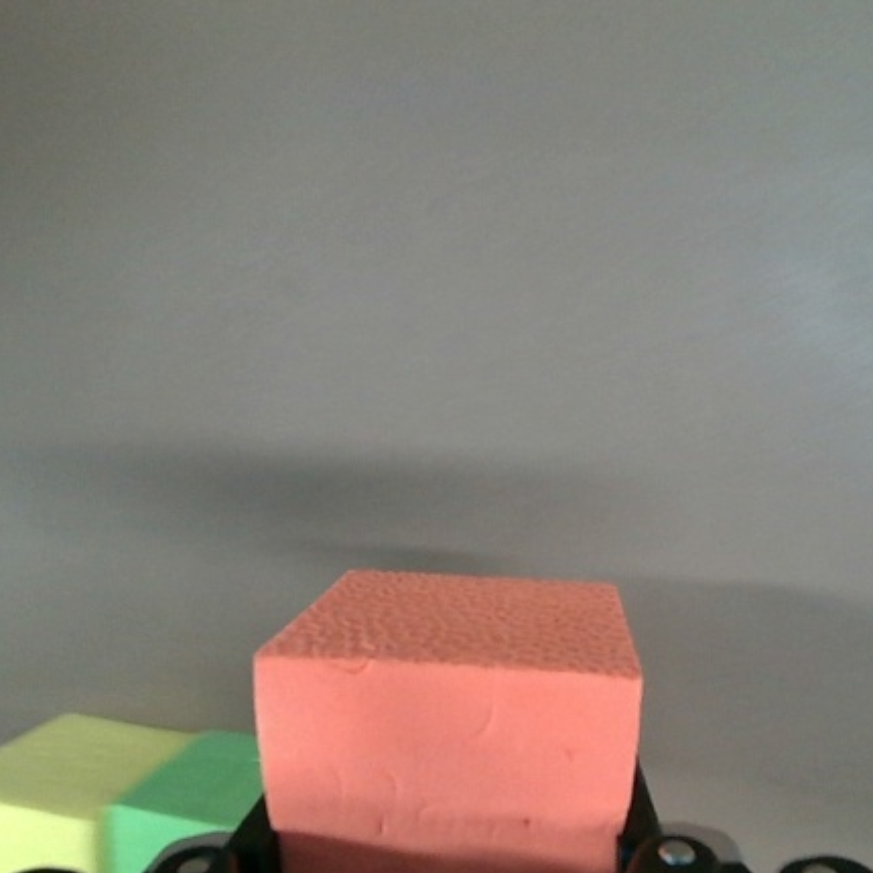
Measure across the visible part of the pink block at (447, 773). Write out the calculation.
True size ≈ 5.4 cm
Edge pixels: (264, 773), (632, 773)
Size in the image = 632 - 264 = 368 px
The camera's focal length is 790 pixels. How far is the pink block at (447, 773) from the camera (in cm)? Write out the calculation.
Distance = focal length * true size / size in the image = 790 * 5.4 / 368 = 11.6 cm
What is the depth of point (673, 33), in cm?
24.2
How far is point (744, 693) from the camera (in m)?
0.262
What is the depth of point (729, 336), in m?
0.249
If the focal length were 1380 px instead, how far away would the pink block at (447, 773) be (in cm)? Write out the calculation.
Distance = focal length * true size / size in the image = 1380 * 5.4 / 368 = 20.3 cm
